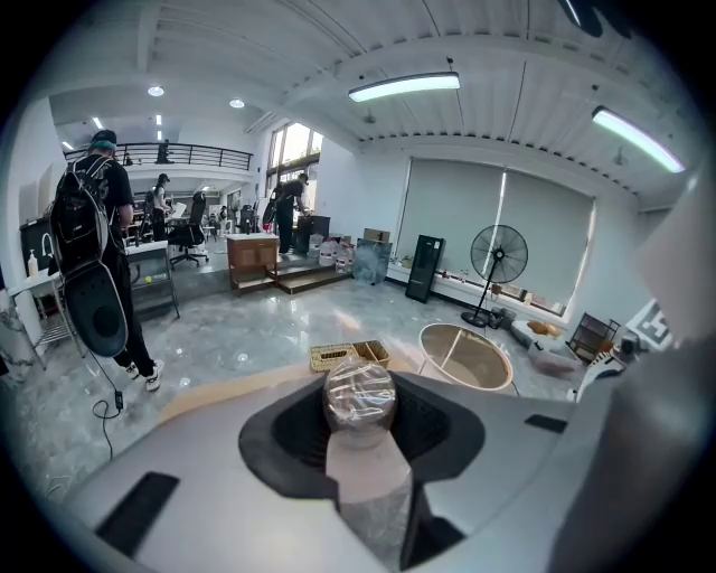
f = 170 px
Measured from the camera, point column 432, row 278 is 265 centimetres away.
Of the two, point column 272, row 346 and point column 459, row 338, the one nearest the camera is point column 459, row 338.
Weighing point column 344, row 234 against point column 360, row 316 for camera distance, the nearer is point column 360, row 316.
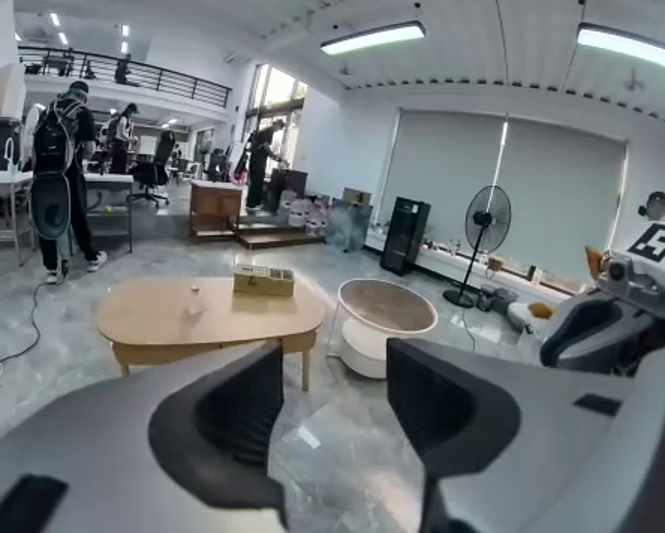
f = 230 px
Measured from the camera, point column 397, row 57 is 228 centimetres away.
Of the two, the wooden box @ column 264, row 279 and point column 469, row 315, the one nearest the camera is the wooden box @ column 264, row 279.
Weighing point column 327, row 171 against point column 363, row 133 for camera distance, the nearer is point column 363, row 133.
